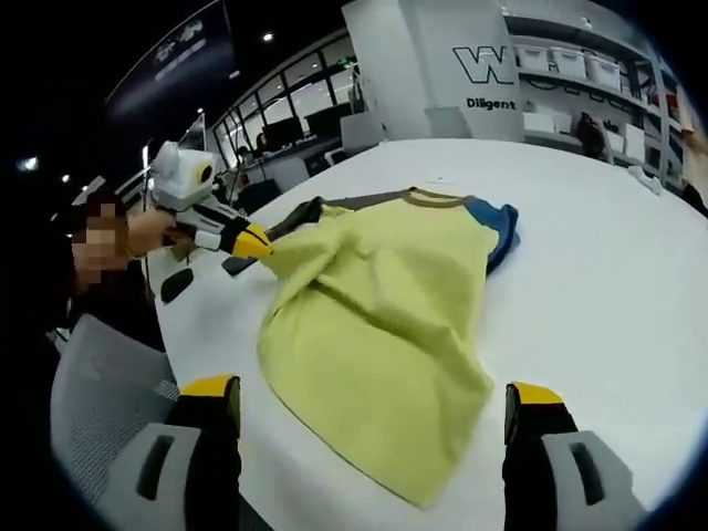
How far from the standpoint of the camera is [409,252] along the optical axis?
24.6cm

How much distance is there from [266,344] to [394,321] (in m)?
0.134

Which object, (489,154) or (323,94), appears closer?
(489,154)

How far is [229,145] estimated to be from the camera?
462.1 centimetres

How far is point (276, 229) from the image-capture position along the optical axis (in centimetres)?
44.3

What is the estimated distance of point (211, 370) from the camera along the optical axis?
0.683 ft

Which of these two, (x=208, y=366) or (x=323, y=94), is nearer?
(x=208, y=366)

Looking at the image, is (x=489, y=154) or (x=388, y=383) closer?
(x=388, y=383)

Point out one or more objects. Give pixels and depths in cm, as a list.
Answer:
- blue fabric sleeve (499, 230): 24.8 cm

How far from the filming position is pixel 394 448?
0.124m

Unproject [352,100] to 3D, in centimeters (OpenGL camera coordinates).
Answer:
(-17.1, 195.6, -203.0)

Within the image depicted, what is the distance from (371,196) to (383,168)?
0.231m

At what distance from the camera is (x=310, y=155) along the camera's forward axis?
6.360 feet

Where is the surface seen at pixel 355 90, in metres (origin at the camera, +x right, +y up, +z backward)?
(-0.132, 2.027, -1.927)

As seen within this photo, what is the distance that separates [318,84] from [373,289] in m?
4.094

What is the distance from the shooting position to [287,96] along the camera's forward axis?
3.138m

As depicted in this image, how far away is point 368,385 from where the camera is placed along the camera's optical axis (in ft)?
0.543

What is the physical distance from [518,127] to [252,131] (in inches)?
201.58
